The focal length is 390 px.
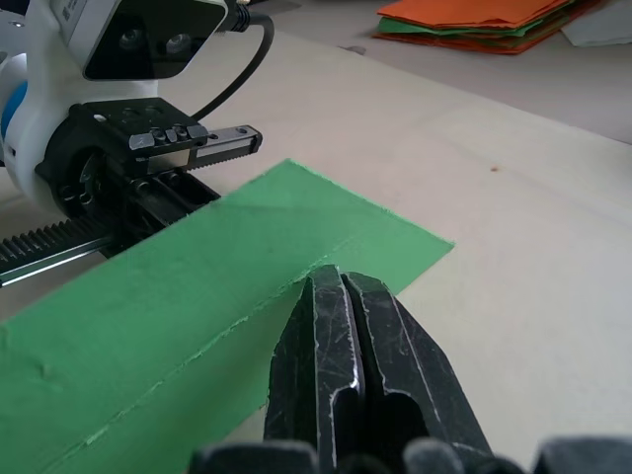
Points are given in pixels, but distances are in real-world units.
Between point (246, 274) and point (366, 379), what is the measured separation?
0.06 m

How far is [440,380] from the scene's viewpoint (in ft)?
0.20

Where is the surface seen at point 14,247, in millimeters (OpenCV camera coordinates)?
(-95, 4, 120)

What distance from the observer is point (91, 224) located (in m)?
0.14

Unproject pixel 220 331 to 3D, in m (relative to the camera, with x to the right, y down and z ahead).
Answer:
(-0.025, 0.026, 0.103)

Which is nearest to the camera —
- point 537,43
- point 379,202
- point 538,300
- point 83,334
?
point 83,334

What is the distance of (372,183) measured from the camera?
196 millimetres

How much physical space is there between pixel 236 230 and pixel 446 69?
0.831ft

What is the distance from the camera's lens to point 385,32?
1.258 feet

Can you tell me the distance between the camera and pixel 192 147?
0.15 metres

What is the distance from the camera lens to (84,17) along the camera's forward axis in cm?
11.9

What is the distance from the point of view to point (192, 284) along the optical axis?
0.373ft

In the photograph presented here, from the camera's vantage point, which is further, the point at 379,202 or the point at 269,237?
the point at 379,202

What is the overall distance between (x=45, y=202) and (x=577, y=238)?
20.7cm

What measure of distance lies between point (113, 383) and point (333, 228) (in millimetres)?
74

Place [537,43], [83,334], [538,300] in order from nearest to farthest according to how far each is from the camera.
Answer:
[83,334], [538,300], [537,43]

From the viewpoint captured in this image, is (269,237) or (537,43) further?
(537,43)

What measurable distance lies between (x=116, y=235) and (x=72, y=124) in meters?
0.04

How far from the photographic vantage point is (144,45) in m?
0.13

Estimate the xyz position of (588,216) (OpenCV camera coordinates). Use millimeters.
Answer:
(111, -7, 155)

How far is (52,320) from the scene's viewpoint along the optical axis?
0.11 meters

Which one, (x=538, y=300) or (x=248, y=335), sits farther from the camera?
(x=538, y=300)

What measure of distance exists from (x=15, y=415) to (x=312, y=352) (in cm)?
7.5
